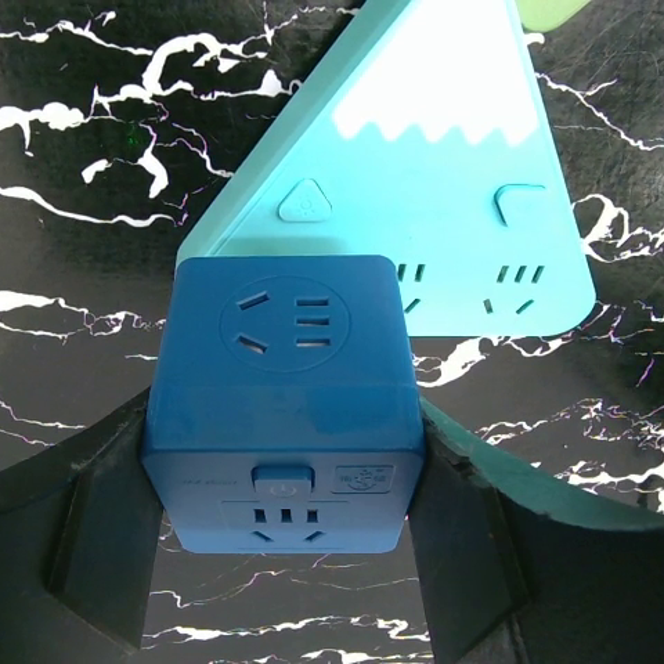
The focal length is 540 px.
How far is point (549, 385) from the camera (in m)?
0.26
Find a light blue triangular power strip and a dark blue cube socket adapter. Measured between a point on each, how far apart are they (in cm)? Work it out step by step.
Light blue triangular power strip: at (411, 155), depth ≈ 15.1 cm
Dark blue cube socket adapter: at (285, 446), depth ≈ 11.1 cm
Difference across the image ≈ 8.1 cm
Depth difference = 15.1 − 11.1 = 4.0 cm
Total distance = √(difference across the image² + depth difference²) = √(8.1² + 4.0²) = 9.0 cm
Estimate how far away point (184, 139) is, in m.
0.18
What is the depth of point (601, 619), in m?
0.06
